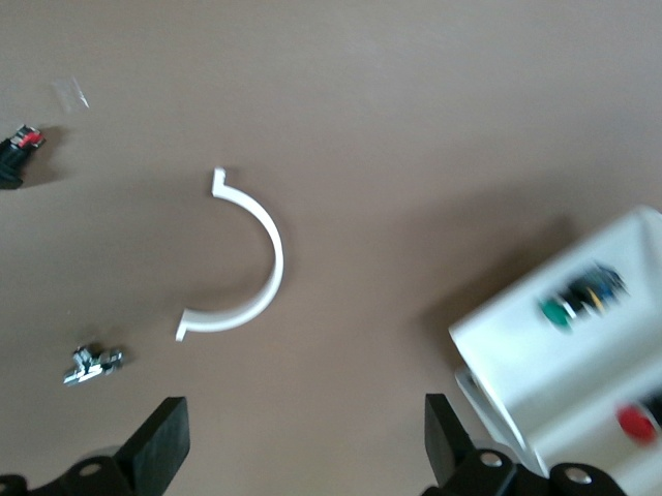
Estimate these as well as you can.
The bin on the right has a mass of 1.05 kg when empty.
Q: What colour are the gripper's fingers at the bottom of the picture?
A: The gripper's fingers are black.
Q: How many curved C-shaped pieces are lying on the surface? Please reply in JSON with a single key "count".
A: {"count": 1}
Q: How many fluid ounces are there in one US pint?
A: There are 16 US fluid ounces in one US pint.
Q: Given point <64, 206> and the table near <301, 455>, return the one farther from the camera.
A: the table near <301, 455>
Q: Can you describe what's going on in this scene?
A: A gripper is looking down at a plain beige-grey surface with a curved strip, a small shiny metal piece and a dark part with a red section scattered on it. On the right is an open bin holding a couple of parts, one with a green end and one with a red end.
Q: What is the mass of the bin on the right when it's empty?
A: 1.05 kg
